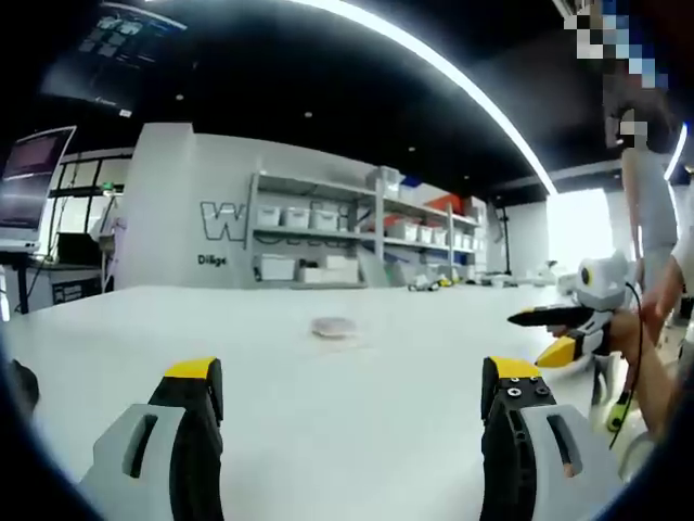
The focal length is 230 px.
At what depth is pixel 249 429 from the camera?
12.6 cm

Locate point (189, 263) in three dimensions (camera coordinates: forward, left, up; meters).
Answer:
(2.398, 2.052, -0.039)

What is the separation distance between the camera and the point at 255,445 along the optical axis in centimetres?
10.9

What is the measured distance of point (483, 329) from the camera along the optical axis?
0.419 metres

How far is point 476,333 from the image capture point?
15.36 inches

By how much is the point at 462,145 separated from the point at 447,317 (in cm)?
365.5

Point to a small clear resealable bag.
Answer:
(334, 326)

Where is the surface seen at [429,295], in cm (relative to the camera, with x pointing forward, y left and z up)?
(104.4, -37.4, -16.9)

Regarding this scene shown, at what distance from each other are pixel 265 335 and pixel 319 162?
339.8 cm

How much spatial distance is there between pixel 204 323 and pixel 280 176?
242.3 centimetres

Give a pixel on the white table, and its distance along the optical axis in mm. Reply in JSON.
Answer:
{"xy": [282, 422], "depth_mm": 143}

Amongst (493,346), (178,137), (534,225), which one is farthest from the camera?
(534,225)

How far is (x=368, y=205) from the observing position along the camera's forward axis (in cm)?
356.4

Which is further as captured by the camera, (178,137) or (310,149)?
(310,149)

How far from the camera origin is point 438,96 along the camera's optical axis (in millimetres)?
2189

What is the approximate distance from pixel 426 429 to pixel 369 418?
0.049 metres

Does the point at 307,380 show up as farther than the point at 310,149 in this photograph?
No

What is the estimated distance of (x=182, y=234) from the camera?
2.351m

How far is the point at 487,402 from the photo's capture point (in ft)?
0.258
